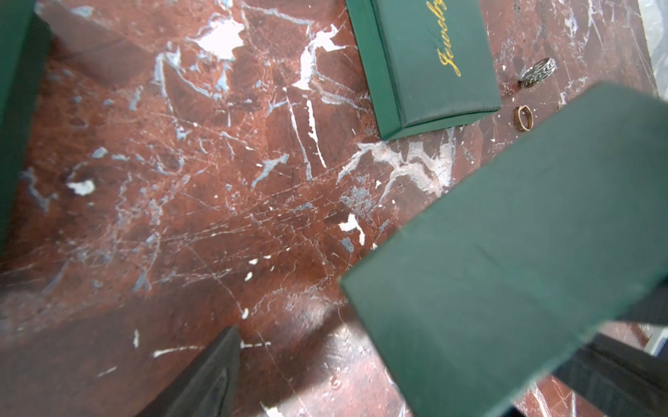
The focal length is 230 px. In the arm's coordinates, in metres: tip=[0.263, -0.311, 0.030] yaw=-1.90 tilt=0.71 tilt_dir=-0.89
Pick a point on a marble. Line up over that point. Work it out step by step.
Marble: at (216, 181)
Spot straight below the gripper: (315, 323)
Offset right in the picture ≈ -0.046 m
Offset up in the picture ≈ 0.061 m
Picture right, in the arm's axes = (cos(yaw), sin(yaw)) = (cos(-1.90), sin(-1.90)) = (-0.323, -0.946)
Picture up, in the arm's axes = (-sin(yaw), cos(yaw)) = (0.946, -0.323)
Move = offset right * picture right + offset up * picture up = -0.046 * (-0.323, -0.946) + 0.061 * (0.946, -0.323) = (0.073, 0.024) m
Goal = tip + move = (0.263, -0.311) + (0.073, 0.024) = (0.336, -0.287) m
Length of the move = sqrt(0.073^2 + 0.024^2) = 0.077 m
Lined up before moving (within 0.02 m)? 0.077 >= 0.02, so no
